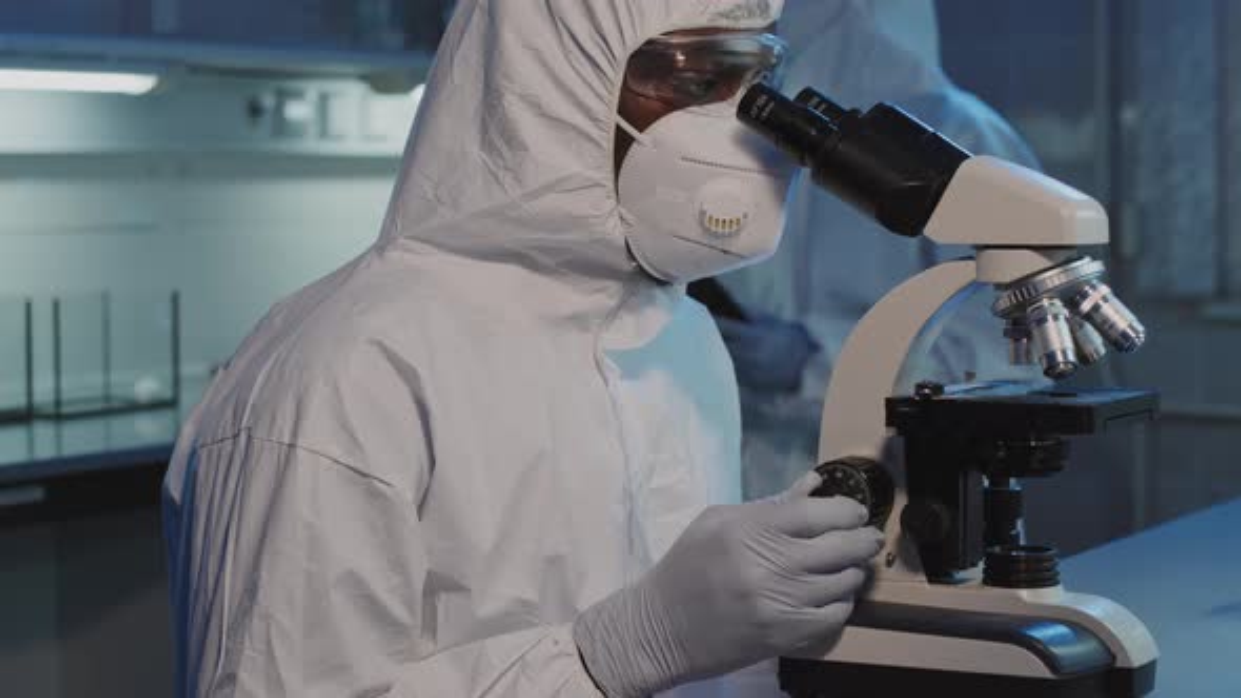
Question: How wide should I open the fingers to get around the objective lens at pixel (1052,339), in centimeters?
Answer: 2.3cm

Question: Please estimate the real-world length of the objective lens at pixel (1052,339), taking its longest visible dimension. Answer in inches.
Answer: 1.8in

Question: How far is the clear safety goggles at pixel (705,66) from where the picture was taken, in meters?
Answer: 1.789m

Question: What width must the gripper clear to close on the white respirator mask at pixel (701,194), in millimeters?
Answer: 116mm

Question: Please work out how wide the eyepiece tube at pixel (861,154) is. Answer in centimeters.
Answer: 6.2cm

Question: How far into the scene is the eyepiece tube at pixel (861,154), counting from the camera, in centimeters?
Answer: 164.4cm

